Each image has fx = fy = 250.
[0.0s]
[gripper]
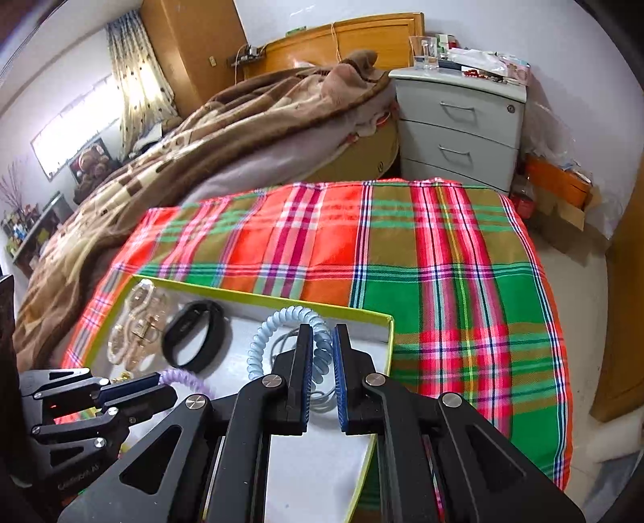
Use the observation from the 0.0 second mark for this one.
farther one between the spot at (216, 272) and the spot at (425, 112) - The spot at (425, 112)
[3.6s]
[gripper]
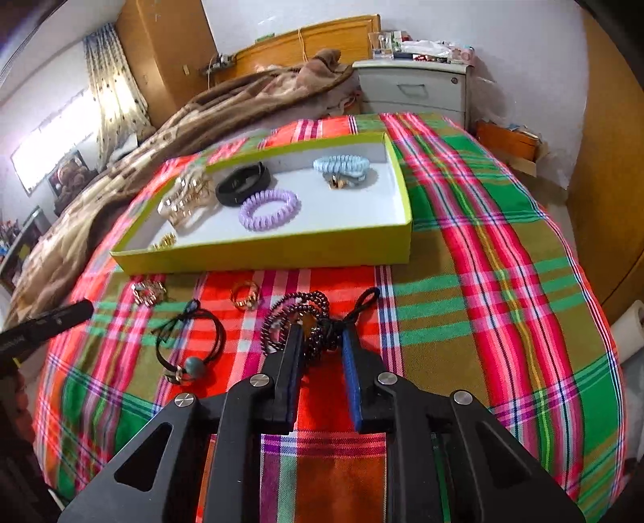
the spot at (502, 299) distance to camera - 121 mm
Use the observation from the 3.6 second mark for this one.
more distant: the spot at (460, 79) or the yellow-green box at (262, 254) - The spot at (460, 79)
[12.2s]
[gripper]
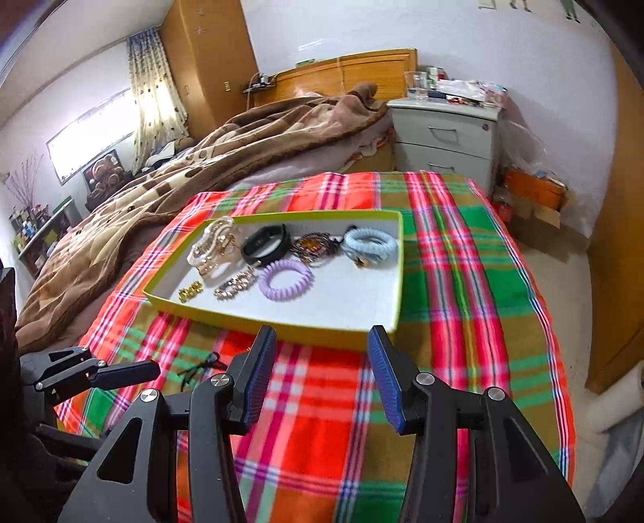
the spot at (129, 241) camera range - 471 mm
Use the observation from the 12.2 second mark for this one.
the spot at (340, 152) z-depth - 720 mm
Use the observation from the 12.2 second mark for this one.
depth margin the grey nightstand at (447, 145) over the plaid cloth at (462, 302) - 501 mm
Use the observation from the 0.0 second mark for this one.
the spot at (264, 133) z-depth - 495 mm
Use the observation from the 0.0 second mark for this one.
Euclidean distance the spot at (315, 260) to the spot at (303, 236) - 32 mm
